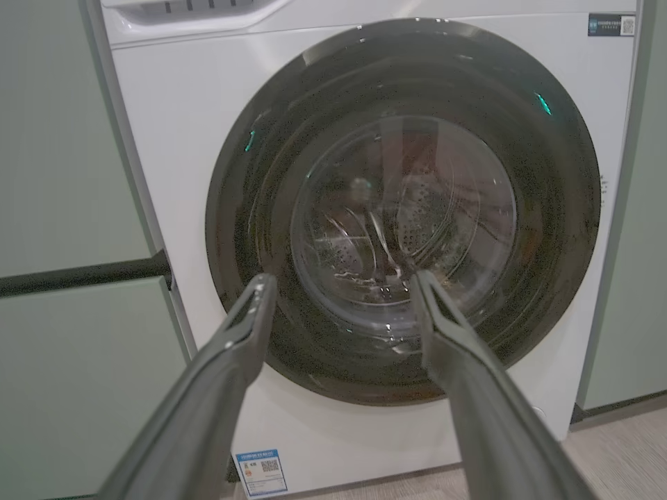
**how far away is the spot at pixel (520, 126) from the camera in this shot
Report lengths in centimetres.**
37.8 cm

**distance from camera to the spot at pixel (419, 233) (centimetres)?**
46.8 cm

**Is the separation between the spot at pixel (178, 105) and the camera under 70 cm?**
yes

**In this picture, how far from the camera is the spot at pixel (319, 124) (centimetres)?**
37.0 cm

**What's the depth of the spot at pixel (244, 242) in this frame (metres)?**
0.404 m

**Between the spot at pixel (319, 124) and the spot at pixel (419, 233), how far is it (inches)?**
8.0 in

